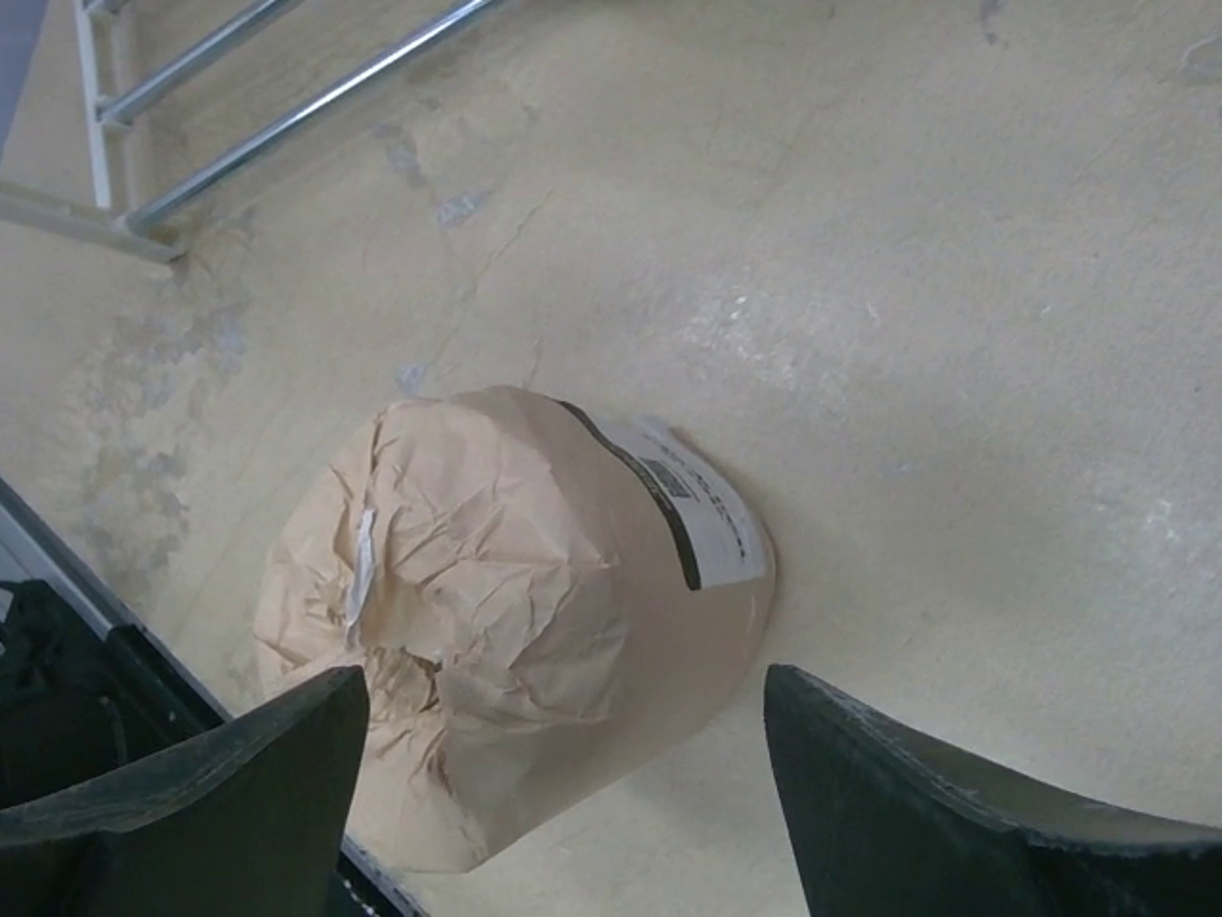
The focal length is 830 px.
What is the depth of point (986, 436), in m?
0.237
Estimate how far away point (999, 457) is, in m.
0.235
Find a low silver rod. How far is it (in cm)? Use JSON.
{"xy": [155, 211], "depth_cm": 36.9}
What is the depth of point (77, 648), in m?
0.417
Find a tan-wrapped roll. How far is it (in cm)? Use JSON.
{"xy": [520, 554], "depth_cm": 16.2}
